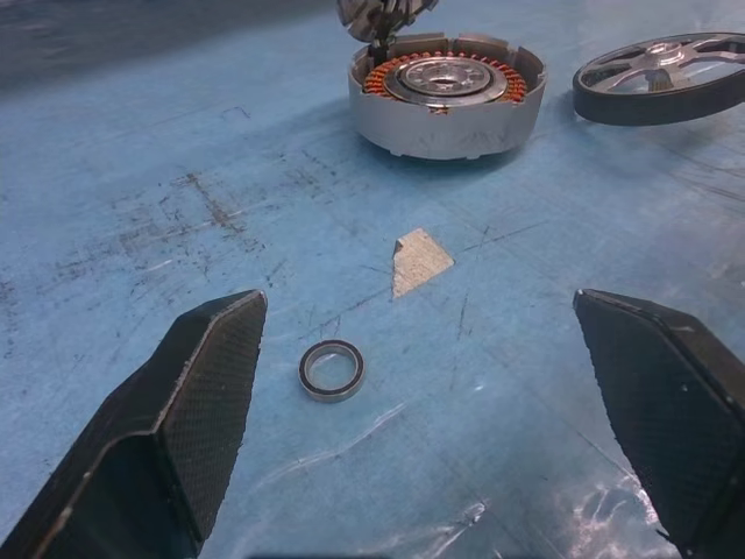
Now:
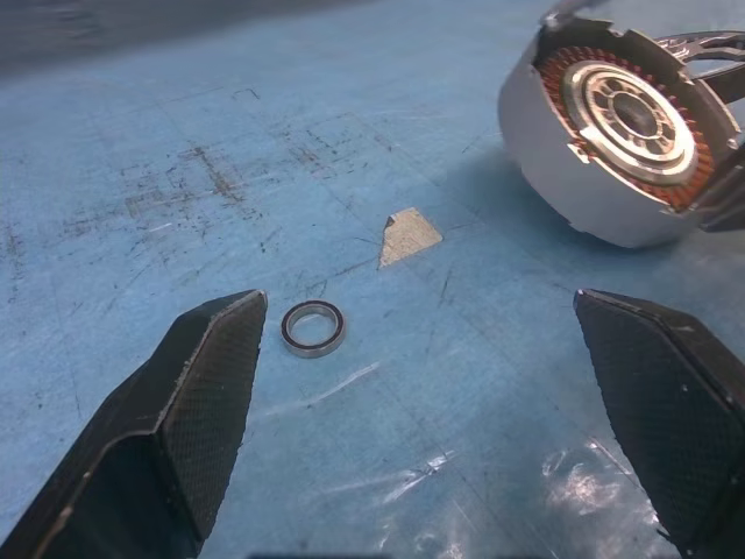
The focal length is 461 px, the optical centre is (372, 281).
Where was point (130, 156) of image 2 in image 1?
[120, 187]
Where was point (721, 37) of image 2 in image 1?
[713, 40]
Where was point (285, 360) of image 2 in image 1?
[307, 407]
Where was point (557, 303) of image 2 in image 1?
[577, 328]
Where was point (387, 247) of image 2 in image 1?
[398, 276]
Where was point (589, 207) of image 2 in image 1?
moved
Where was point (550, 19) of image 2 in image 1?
moved
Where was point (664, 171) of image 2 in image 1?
moved
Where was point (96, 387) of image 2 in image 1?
hidden
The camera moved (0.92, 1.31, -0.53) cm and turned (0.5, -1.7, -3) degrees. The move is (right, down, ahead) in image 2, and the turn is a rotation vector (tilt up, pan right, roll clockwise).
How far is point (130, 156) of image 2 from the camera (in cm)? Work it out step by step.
In image 1: (120, 187)
Lens distortion: small
Without the rotation = (120, 187) rotated by (-0.5, 1.7, 3) degrees = (143, 180)
Parallax in y = 180 - 156 = 24 px
Pixels from centre = 180 - 281 = -101 px
Depth = (focal length * move down - pixels from centre * move ahead) / parallax = (461 * 1.31 - (-101) * (-0.53)) / 24 = (603.91 - 53.53) / 24 = 550.38 / 24 = 22.9 cm
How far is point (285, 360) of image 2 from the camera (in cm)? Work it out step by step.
In image 1: (307, 407)
Lens distortion: small
Without the rotation = (307, 407) rotated by (-0.5, 1.7, 3) degrees = (314, 408)
Parallax in y = 408 - 360 = 48 px
Pixels from centre = 408 - 281 = 127 px
Depth = (focal length * move down - pixels from centre * move ahead) / parallax = (461 * 1.31 - 127 * (-0.53)) / 48 = (603.91 - (-67.31)) / 48 = 671.22 / 48 = 14.0 cm
